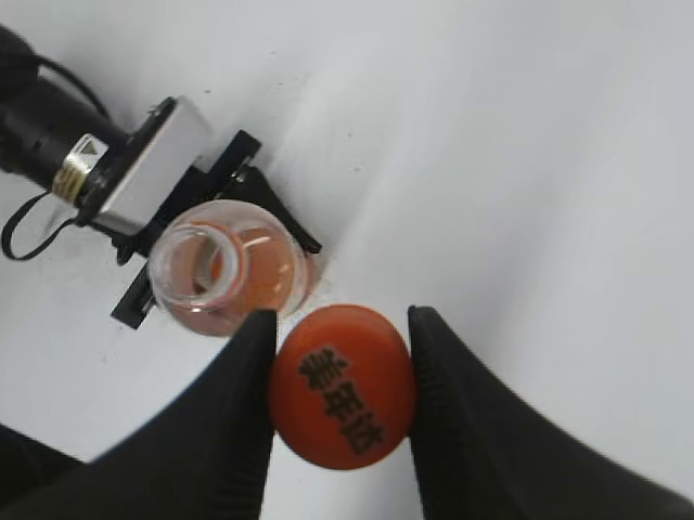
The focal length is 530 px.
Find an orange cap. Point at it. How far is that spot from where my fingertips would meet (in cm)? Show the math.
Where the fingertips would meet: at (344, 351), depth ≈ 12.1 cm
Orange cap: at (343, 390), depth ≈ 9.8 cm
Ahead = object depth - fingertip depth = 9.8 - 12.1 = -2.3 cm
Right of the fingertips ≈ 0.0 cm
Down from the fingertips ≈ 0.2 cm
Total distance = √(ahead² + right² + down²) = √((-2.3)² + 0.0² + 0.2²) = 2.3 cm
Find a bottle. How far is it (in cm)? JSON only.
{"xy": [225, 262], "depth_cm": 18.1}
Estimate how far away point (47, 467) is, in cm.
38.4
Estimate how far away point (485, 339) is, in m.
0.397
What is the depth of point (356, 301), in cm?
39.9
